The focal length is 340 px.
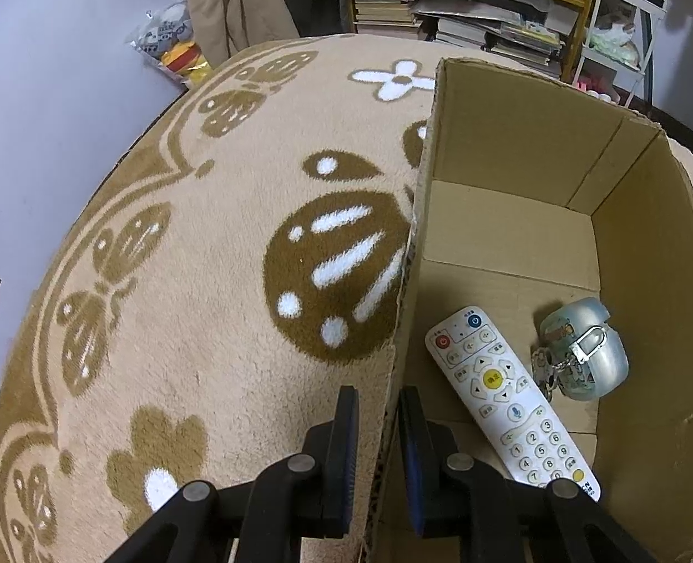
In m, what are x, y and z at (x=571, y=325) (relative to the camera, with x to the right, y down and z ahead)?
(0.116, 0.021, 0.149)

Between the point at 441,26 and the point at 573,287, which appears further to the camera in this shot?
the point at 441,26

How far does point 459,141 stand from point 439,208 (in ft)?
0.172

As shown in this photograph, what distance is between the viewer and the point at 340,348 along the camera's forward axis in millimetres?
207

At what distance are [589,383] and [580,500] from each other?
113mm

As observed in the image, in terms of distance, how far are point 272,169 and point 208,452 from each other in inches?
8.91

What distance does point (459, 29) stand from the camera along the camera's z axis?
2.547 feet

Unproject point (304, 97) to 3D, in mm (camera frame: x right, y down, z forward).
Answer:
(-48, -197, 329)

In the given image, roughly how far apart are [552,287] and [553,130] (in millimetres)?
104

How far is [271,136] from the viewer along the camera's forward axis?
1.000ft

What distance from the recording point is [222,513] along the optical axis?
6.3cm

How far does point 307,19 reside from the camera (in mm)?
901

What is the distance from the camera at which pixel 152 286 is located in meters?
0.251

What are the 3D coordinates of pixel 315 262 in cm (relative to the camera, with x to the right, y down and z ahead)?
(-2.1, -1.3, 23.3)

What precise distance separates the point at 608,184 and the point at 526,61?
0.931m

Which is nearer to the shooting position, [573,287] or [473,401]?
[473,401]

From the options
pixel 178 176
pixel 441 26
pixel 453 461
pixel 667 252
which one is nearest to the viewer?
pixel 453 461

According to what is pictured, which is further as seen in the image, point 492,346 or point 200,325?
point 200,325

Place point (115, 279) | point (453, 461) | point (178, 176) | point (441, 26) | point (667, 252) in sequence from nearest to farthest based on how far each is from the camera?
point (453, 461) → point (667, 252) → point (115, 279) → point (178, 176) → point (441, 26)

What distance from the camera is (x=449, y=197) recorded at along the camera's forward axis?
9.38 inches

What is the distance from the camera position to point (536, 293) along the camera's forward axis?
7.93 inches

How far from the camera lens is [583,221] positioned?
218 mm

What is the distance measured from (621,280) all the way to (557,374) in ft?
0.265
